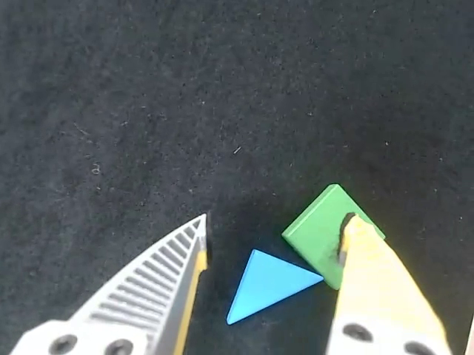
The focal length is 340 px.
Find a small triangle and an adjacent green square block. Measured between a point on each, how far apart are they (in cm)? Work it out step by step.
Small triangle: pixel (270, 280), depth ≈ 15.2 cm
Adjacent green square block: pixel (313, 233), depth ≈ 15.2 cm
Offset across the image ≈ 2.9 cm
Depth offset = 15.2 - 15.2 = 0.0 cm
Straight-line distance = √(offset across the image² + depth offset²) = √(2.9² + 0.0²) = 2.9 cm
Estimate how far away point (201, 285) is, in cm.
15.3
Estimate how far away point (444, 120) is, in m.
0.173
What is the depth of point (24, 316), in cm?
14.4
